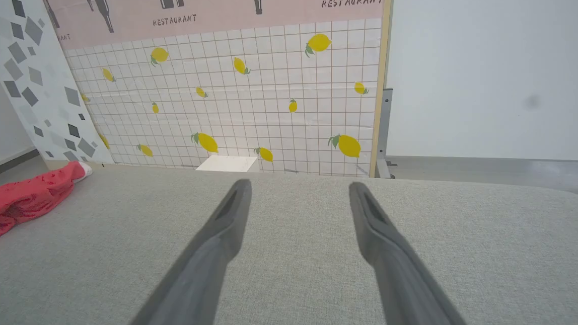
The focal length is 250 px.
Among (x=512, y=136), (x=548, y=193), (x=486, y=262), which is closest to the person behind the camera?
(x=486, y=262)

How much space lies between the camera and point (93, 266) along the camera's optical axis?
299 mm

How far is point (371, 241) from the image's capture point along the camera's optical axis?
8.2cm

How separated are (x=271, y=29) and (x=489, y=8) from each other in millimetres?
722

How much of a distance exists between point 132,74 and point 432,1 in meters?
1.141

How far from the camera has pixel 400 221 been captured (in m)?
0.328

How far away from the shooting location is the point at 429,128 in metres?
1.014

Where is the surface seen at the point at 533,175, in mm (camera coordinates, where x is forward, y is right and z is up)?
(1003, 1030, -56)

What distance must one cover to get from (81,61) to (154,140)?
1.407 feet

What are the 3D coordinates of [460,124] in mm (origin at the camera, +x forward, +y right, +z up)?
(979, 690, 154)

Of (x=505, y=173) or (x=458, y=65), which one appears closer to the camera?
(x=458, y=65)

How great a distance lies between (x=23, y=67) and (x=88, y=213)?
1.263m

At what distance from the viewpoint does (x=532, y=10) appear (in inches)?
29.96

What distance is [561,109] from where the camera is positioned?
2.852 ft

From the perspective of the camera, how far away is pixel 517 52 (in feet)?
2.700

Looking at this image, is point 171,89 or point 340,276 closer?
point 340,276

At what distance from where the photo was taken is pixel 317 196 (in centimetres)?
40.0

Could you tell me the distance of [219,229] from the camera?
83 millimetres

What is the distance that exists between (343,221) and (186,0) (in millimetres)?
888

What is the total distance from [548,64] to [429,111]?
40.3 centimetres

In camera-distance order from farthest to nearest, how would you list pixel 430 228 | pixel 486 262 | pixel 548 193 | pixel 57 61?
1. pixel 57 61
2. pixel 548 193
3. pixel 430 228
4. pixel 486 262

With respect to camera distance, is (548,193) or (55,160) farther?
(55,160)

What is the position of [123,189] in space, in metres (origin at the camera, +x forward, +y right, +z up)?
(0.466, -0.312, -0.051)
